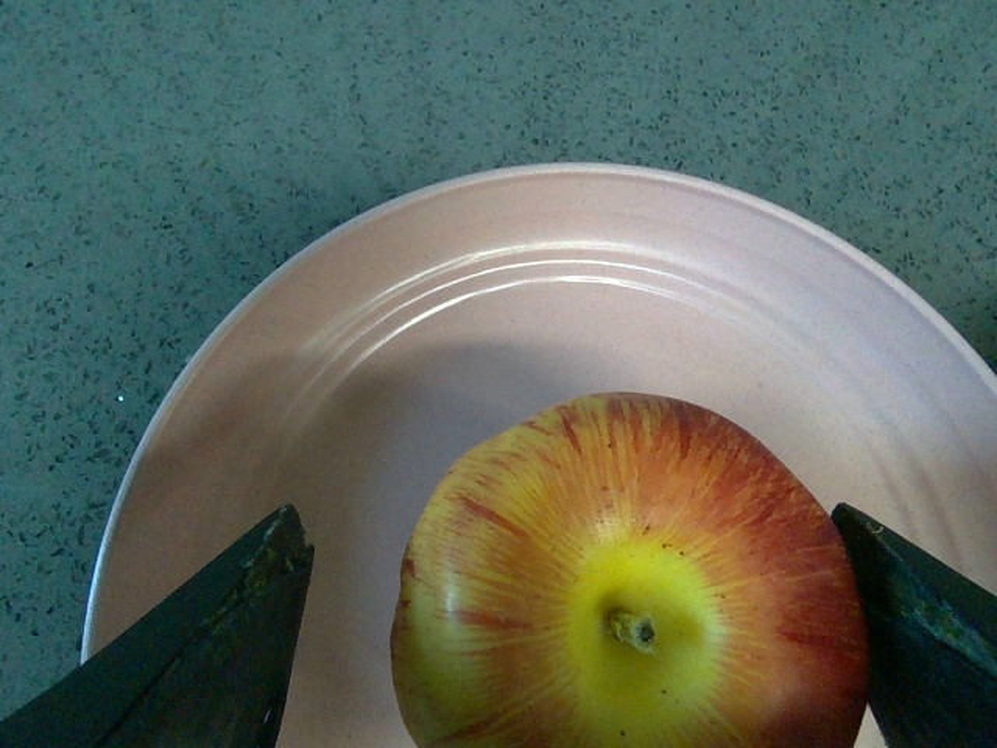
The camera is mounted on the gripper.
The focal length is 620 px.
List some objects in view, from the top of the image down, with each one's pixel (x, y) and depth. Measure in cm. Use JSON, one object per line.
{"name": "pink plate", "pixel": [432, 321], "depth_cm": 15.9}
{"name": "red yellow apple", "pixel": [597, 571], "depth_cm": 8.0}

